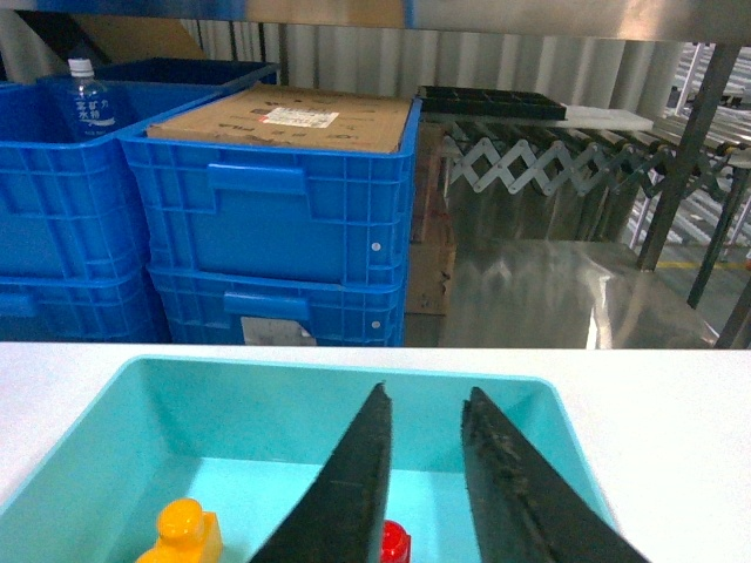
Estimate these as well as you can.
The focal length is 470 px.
> Depth of the yellow block at column 183, row 535 from the viewer?
A. 272 mm B. 1117 mm C. 551 mm
A.
> Estimate the straight-line distance from the gripper tips to the red block at column 394, row 541.
A. 380 mm B. 198 mm C. 730 mm
B.
> The teal box at column 107, row 411 is on the left or the right of the end effector?
A. right B. left
B.
> Checking alignment with the yellow block at column 183, row 535: does the arm go left or right?
A. right B. left
B.
> Measured only along the gripper's pointing direction, how far away from the fingertips is the teal box at column 107, row 411?
A. 319 mm B. 73 mm C. 153 mm D. 665 mm
C.
